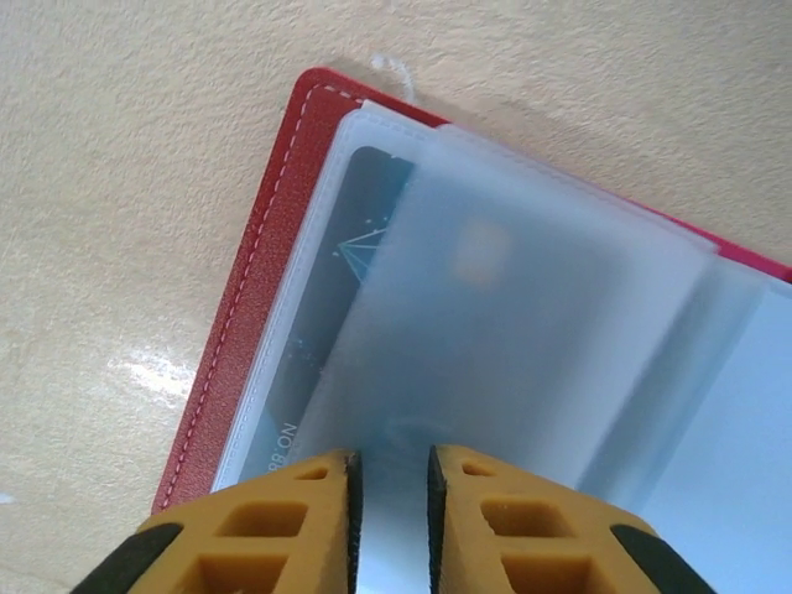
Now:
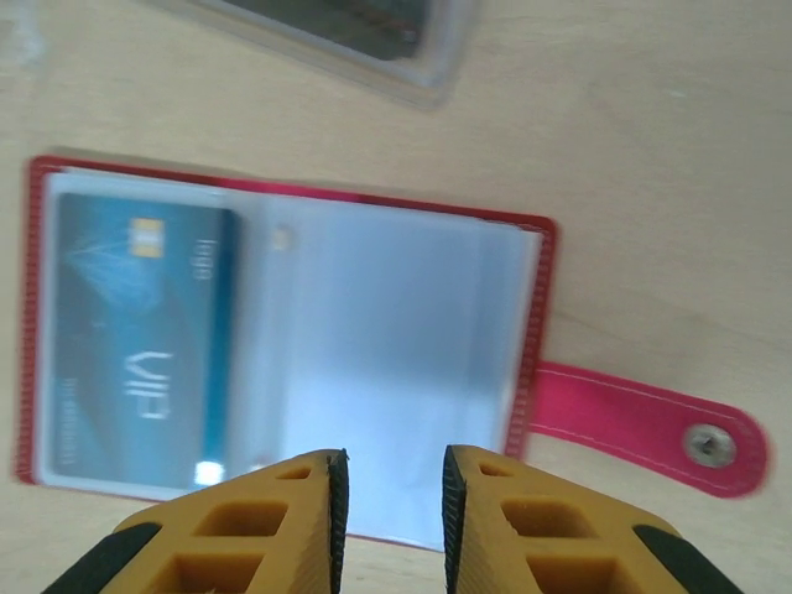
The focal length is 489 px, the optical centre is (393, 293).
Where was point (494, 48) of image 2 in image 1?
out of view
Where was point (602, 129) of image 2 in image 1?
out of view
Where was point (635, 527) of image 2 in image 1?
on the gripper
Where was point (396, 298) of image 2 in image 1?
out of view
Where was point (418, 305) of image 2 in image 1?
out of view
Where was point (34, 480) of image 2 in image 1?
hidden
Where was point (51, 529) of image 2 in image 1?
hidden
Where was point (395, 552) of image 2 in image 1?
out of view
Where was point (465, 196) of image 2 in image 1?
out of view
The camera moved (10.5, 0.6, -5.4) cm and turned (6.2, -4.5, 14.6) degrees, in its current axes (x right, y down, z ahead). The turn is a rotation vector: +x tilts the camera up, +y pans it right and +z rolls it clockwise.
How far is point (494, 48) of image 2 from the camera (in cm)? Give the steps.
In image 1: out of view, so can't triangulate
Estimated depth: about 13.7 cm
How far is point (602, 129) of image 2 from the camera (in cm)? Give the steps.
In image 1: out of view, so can't triangulate
Estimated depth: about 13.7 cm
